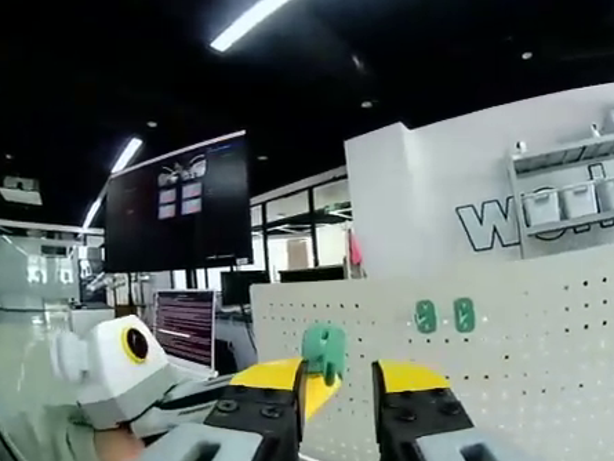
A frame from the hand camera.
What depth does the camera see the spot at (x=425, y=167) at (meters)?
Answer: Around 2.80 m
Give me the range from the camera to the spot at (x=94, y=184). Report lengths in meters.
Answer: Around 3.67 m
Can you tell how far the spot at (x=351, y=189) is from the camera (meters)?
Answer: Around 3.10 m
